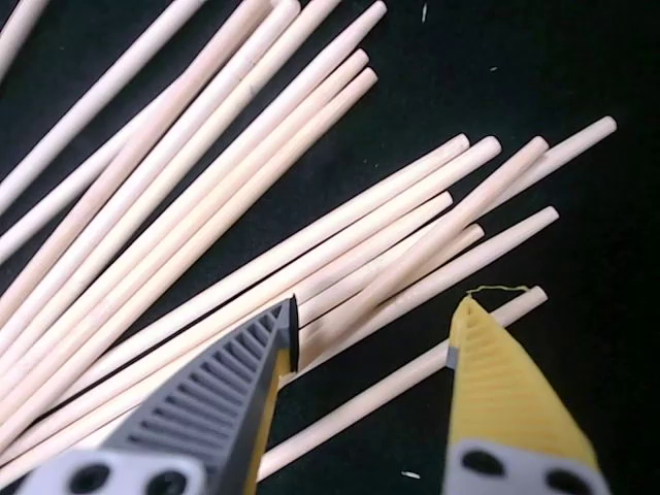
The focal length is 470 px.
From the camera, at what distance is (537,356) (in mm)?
130

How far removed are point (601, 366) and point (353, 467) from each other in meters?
0.07

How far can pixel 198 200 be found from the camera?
5.46 inches

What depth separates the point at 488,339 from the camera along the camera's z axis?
0.368 feet

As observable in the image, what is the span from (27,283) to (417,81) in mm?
131

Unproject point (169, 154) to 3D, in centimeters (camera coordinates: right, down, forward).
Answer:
(-4.4, -2.6, 13.9)

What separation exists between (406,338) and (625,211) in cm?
6.8

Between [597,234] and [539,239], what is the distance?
0.59 inches

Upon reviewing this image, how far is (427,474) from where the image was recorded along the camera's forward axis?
13.5cm

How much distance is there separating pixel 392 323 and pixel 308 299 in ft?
0.08

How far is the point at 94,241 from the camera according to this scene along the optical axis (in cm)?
14.3

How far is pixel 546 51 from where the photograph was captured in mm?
127

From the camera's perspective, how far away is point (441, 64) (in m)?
0.13

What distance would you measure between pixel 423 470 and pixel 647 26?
0.446 ft

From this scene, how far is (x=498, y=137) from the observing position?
0.13 meters

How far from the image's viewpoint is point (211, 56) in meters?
0.14

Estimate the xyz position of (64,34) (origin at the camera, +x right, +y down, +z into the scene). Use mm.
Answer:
(-76, -62, 140)

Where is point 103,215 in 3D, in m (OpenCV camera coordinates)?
(-0.065, -0.008, 0.142)
